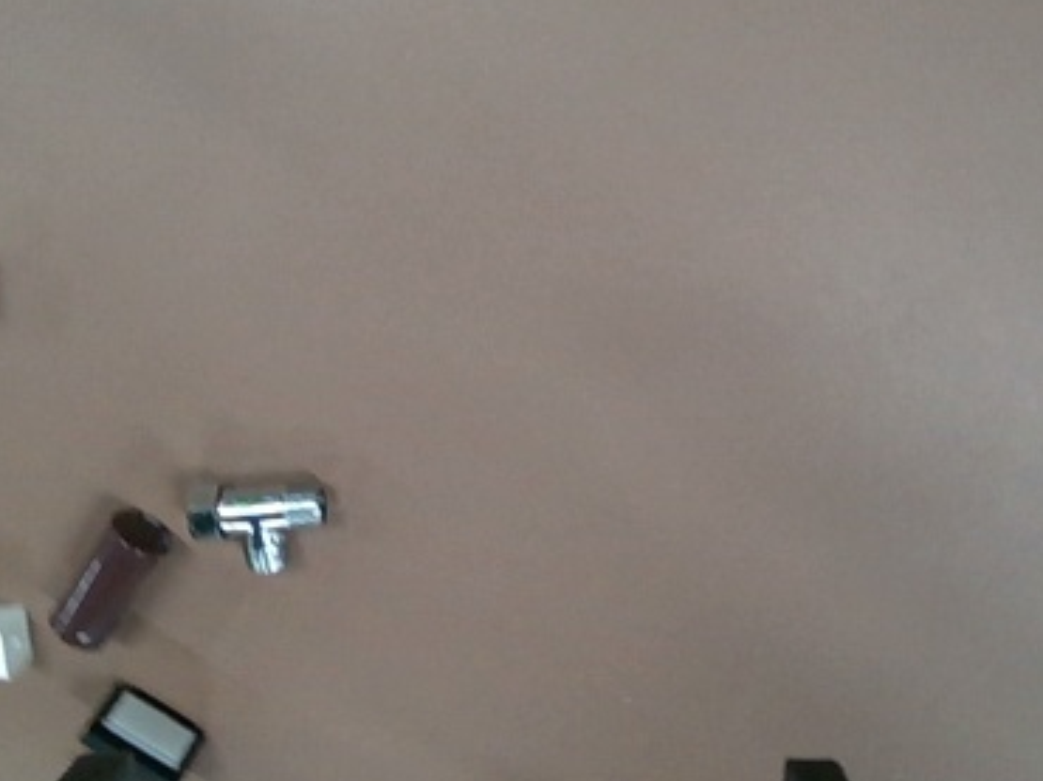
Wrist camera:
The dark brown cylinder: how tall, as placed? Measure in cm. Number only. 2.6
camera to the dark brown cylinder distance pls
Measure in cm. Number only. 47.9
